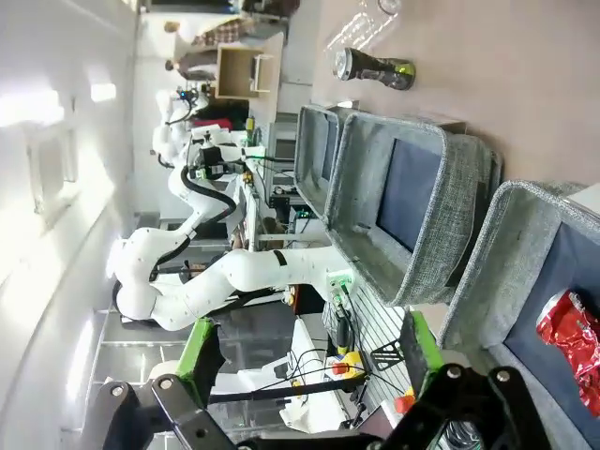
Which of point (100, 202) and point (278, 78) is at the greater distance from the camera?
point (100, 202)

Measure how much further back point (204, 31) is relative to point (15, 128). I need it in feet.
8.4

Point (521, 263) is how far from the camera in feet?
1.0

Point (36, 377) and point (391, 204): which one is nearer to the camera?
point (391, 204)

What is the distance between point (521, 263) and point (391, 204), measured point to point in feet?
1.0

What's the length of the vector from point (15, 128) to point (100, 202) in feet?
6.1

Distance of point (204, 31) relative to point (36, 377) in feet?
15.8

